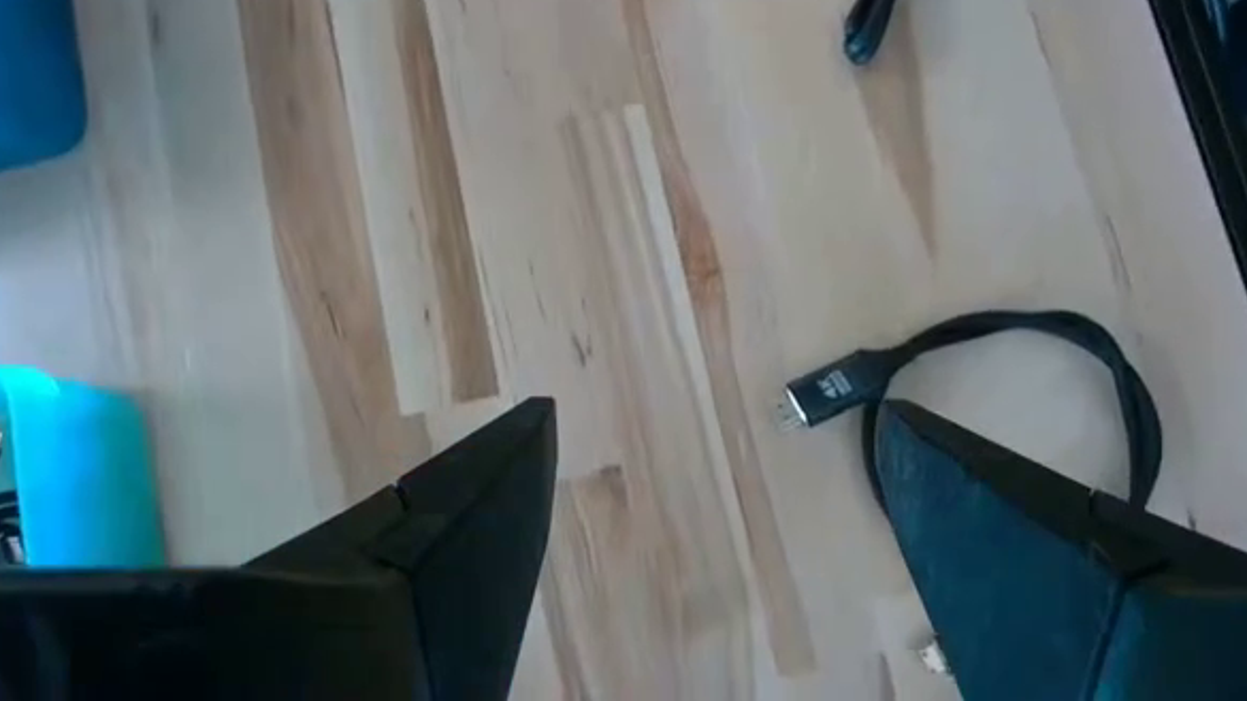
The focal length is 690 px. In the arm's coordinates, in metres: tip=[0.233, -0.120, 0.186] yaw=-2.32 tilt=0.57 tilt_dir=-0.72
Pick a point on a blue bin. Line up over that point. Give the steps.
Blue bin: pixel (26, 92)
Spot straight below the gripper: (689, 467)
Offset right in the picture ≈ -0.276 m
Offset up in the picture ≈ 0.153 m
Picture right, in the arm's axes = (cos(yaw), sin(yaw)) = (cos(-2.32), sin(-2.32)) = (-0.681, -0.732)
Picture up, in the arm's axes = (-sin(yaw), cos(yaw)) = (0.732, -0.681)
Move = offset right × picture right + offset up × picture up = -0.276 × (-0.681, -0.732) + 0.153 × (0.732, -0.681) = (0.300, 0.098) m
Goal = tip + move = (0.233, -0.120) + (0.300, 0.098) = (0.533, -0.022) m
Length of the move = √(0.300² + 0.098²) = 0.316 m
Lined up before the move (within 0.02 m)? 0.316 ≥ 0.02, so no
